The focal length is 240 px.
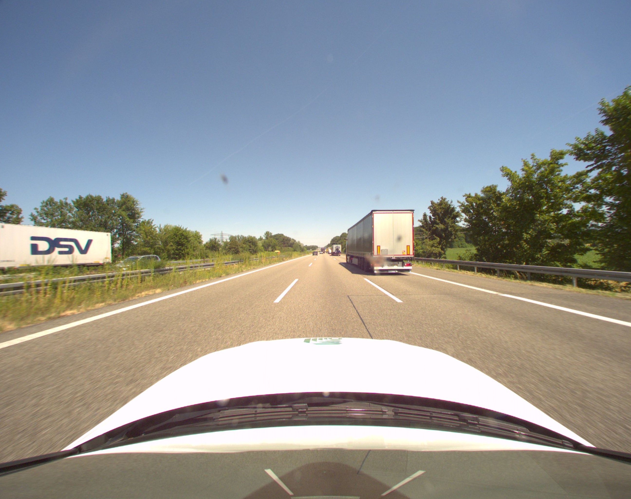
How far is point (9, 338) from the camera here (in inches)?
169

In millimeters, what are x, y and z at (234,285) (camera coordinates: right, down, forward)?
(-4069, 1738, 11199)

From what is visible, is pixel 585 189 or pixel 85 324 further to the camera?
pixel 585 189

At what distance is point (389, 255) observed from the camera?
43.9ft

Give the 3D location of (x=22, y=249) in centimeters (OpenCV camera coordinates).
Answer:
(-1996, 11, 1582)

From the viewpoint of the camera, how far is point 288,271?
1878cm

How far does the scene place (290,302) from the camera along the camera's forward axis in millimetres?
7129

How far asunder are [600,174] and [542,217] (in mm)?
3706

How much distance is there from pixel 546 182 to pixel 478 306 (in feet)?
46.8

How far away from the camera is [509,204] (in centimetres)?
1612

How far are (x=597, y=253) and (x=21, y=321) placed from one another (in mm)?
20516

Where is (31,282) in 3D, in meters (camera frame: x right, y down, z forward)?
(-7.82, 0.93, 6.41)

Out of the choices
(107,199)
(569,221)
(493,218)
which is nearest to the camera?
(569,221)

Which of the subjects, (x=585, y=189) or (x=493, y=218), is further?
(x=493, y=218)

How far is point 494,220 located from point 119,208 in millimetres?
45849

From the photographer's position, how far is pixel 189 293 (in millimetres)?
9036

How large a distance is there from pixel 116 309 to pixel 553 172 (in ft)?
72.7

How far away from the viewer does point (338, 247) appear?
246ft

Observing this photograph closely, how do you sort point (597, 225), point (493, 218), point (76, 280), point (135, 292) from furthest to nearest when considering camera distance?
point (493, 218) → point (597, 225) → point (135, 292) → point (76, 280)

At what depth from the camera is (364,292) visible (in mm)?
8726

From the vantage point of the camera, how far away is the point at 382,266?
44.3 ft

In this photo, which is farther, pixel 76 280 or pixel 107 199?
pixel 107 199

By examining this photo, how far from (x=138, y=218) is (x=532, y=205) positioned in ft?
162
